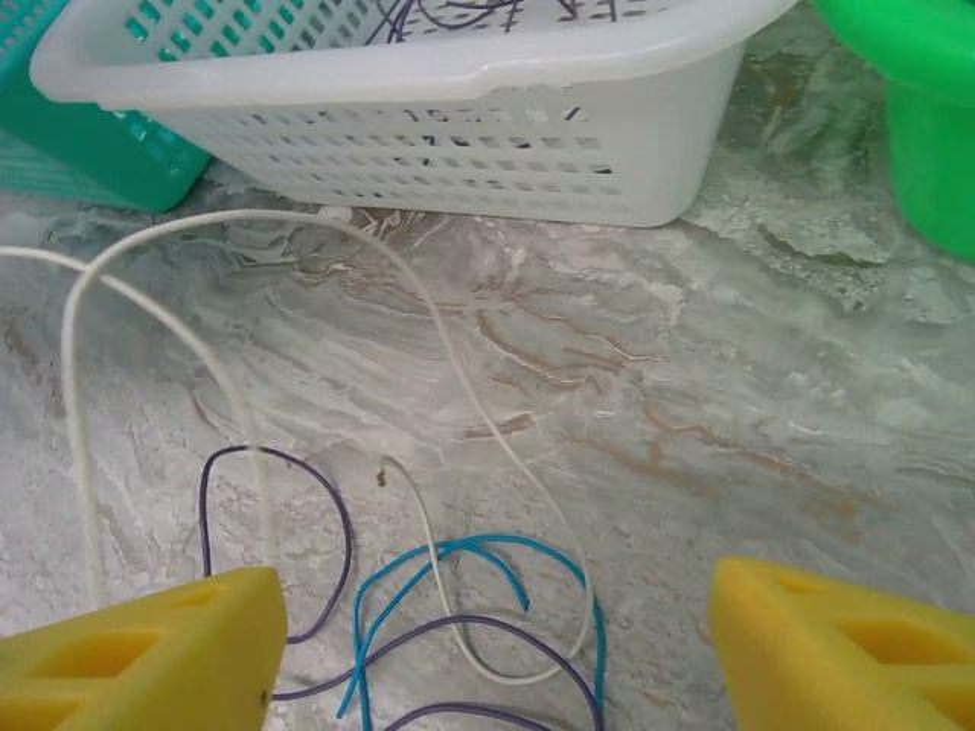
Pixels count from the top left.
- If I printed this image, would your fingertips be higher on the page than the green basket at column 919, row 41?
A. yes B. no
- B. no
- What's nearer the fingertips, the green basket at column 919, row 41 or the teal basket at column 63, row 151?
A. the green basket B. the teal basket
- A. the green basket
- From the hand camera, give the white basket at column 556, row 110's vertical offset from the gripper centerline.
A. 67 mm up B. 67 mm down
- A. 67 mm up
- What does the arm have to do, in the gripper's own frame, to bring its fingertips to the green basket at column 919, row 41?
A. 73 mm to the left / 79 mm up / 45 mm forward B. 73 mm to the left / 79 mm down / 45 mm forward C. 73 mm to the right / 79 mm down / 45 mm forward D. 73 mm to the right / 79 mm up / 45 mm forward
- D. 73 mm to the right / 79 mm up / 45 mm forward
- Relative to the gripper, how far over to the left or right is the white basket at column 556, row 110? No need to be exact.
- 16 mm to the right.
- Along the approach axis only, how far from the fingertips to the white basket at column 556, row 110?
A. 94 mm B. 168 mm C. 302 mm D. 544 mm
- A. 94 mm
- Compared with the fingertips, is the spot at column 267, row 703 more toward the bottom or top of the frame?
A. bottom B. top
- A. bottom
